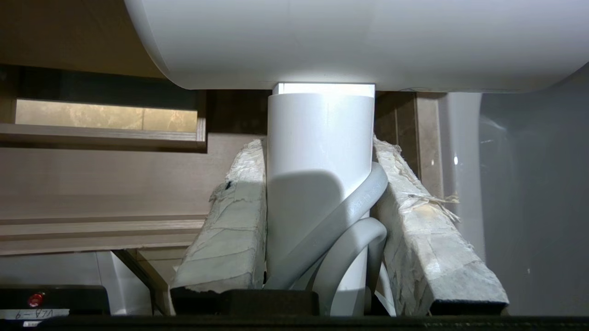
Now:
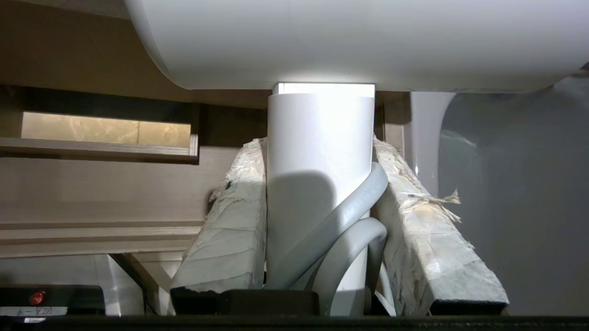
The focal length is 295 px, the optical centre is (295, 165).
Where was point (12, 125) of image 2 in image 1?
[4, 112]
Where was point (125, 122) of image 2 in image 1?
[129, 111]
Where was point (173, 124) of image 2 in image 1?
[179, 111]
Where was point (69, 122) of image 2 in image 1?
[70, 112]
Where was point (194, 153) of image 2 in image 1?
[202, 139]
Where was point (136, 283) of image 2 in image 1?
[143, 283]
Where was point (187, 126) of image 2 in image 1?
[194, 113]
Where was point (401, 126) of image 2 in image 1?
[432, 104]
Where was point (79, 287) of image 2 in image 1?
[82, 287]
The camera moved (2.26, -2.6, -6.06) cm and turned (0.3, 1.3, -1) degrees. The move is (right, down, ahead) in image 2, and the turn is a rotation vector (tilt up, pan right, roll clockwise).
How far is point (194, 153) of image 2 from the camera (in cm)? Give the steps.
Same point in image 1: (202, 139)
Lens distortion: small
Without the rotation = (202, 139) rotated by (-0.3, -1.3, 1) degrees = (195, 139)
Shift in y = 139 - 153 = -14 px
Pixels from centre = 139 - 165 = -26 px
Depth = (focal length · move down - pixels from centre · move ahead) / shift = (295 · (-2.6) - (-26) · (-6.06)) / (-14) = (-767 - 157.56) / (-14) = -924.56 / (-14) = 66.0 cm
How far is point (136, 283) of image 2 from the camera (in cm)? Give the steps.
Same point in image 1: (143, 283)
Lens distortion: small
Without the rotation = (143, 283) rotated by (-0.3, -1.3, 1) degrees = (132, 283)
Shift in x = 132 - 136 = -4 px, too small to triangulate
Depth ≈ 73.6 cm
